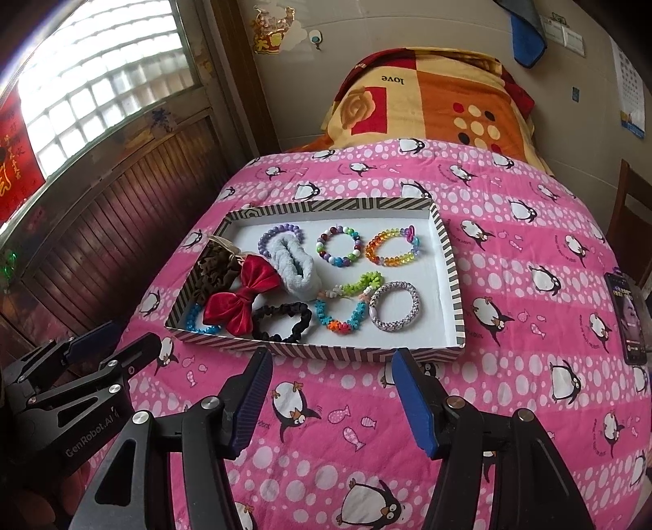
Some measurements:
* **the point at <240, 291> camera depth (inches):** 11.0
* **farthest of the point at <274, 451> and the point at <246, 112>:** point at <246, 112>
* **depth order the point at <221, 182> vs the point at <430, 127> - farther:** point at <221, 182>
